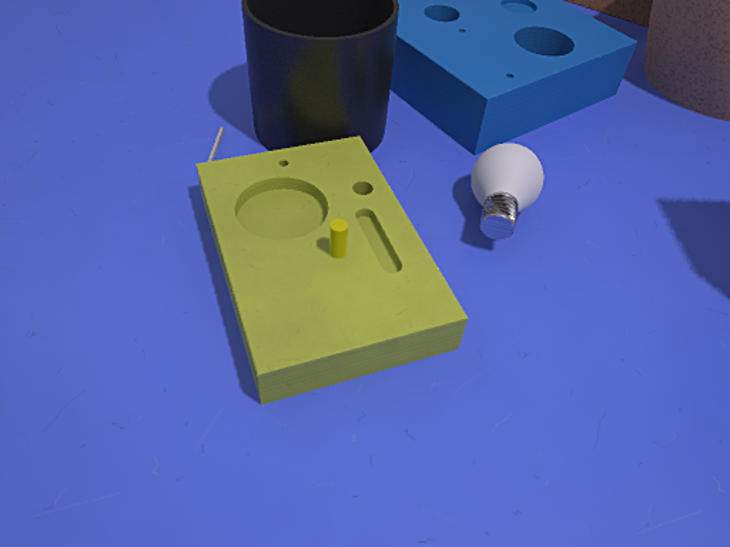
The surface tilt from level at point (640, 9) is 90°.
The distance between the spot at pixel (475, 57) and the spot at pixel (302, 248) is 174 mm.
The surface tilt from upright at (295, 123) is 1°.
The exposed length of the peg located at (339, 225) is 17 mm.
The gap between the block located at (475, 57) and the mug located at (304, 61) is 21 mm.
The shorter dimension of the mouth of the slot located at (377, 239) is 9 mm.
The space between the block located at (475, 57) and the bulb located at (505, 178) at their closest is 26 mm.
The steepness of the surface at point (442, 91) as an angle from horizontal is 90°.
